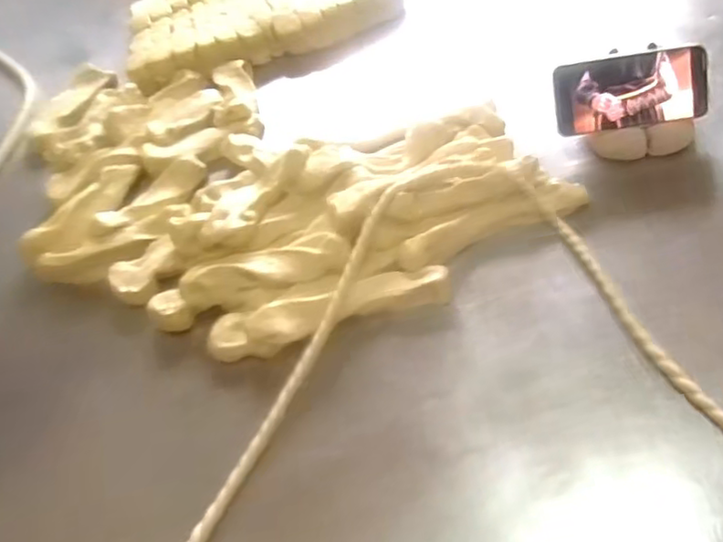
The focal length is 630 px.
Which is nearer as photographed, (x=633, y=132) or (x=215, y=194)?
(x=633, y=132)

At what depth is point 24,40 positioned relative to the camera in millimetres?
1034

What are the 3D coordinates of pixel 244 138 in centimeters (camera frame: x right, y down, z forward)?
(-12.1, -14.6, 71.8)

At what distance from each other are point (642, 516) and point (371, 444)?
19.8 cm

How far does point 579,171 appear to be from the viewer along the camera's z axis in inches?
24.13

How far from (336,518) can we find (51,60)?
2.805ft

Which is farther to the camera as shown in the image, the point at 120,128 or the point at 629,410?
the point at 120,128

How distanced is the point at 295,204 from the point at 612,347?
340 mm

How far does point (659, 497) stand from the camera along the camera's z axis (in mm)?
418

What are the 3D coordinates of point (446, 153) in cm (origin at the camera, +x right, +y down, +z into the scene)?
(8.7, -12.0, 63.2)

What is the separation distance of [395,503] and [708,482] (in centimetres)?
21.8

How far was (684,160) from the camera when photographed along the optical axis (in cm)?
58.8

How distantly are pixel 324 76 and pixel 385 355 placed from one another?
1.476 ft

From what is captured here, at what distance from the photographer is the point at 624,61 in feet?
1.891

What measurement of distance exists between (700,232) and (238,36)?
0.604 metres

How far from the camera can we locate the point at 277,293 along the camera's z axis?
1.958 ft

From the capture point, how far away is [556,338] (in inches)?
19.95

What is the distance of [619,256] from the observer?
54.6 centimetres

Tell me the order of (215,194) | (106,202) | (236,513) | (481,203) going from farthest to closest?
(106,202) → (215,194) → (481,203) → (236,513)

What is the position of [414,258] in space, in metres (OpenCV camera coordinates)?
(0.050, -0.012, 0.570)

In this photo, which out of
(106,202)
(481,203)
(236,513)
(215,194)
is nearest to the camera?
(236,513)

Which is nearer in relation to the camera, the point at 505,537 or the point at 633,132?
the point at 505,537

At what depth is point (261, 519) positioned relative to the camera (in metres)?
0.474
